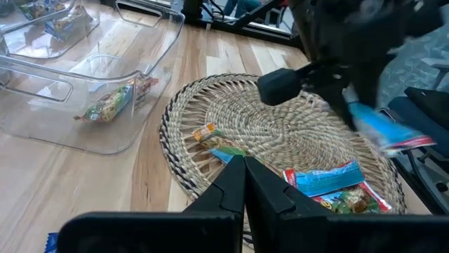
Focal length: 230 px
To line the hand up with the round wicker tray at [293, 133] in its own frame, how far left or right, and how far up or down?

3.9 in right, then 3.1 in down

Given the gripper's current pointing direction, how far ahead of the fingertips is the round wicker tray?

9.9 in

